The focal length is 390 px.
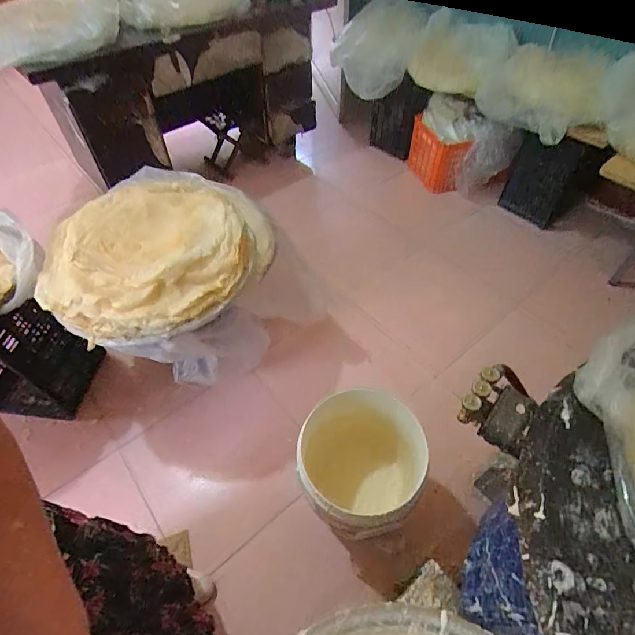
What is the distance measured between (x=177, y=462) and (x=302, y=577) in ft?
1.724

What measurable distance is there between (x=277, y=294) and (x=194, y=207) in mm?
428

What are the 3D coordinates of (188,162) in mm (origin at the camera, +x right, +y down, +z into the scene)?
(-773, -929, 2359)

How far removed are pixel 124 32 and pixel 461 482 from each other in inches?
79.04

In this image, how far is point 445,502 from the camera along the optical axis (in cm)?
111.9

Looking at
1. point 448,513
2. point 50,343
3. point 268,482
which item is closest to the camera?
point 448,513

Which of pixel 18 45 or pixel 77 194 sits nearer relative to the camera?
pixel 18 45

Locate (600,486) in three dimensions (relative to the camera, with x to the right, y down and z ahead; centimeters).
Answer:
(32.2, 19.2, 45.0)

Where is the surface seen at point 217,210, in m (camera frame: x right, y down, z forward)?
(-0.280, -0.301, 1.108)

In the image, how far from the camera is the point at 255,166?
243.6cm

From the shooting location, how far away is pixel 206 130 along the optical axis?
6.696ft

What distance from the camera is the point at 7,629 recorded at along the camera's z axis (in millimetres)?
285

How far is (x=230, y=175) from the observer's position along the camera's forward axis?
8.195 ft

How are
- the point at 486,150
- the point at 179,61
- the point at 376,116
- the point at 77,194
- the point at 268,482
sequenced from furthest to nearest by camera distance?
1. the point at 376,116
2. the point at 77,194
3. the point at 486,150
4. the point at 179,61
5. the point at 268,482

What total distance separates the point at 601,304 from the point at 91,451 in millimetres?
2164

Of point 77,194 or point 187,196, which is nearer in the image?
point 187,196

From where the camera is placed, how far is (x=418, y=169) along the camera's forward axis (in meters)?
2.365

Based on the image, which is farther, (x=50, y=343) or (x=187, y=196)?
(x=50, y=343)

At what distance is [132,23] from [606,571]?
196.9 cm

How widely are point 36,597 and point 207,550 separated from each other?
964 millimetres

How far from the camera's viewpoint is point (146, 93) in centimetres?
165.3

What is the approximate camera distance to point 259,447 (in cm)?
128.5

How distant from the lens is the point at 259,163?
2409 mm
